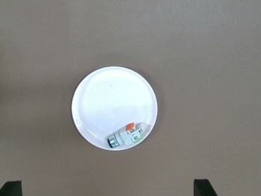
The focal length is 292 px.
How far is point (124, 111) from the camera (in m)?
0.637
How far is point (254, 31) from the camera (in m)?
0.611
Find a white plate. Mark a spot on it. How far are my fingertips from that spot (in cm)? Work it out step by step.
Where the fingertips would meet: pixel (108, 185), depth ≈ 16.4 cm
White plate: pixel (114, 101), depth ≈ 63.5 cm
Ahead = object depth - fingertip depth = 63.5 - 16.4 = 47.1 cm
Right of the fingertips ≈ -1.7 cm
Down from the fingertips ≈ -1.2 cm
Distance = √(ahead² + right² + down²) = √(47.1² + (-1.7)² + (-1.2)²) = 47.1 cm
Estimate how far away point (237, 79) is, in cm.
62.6
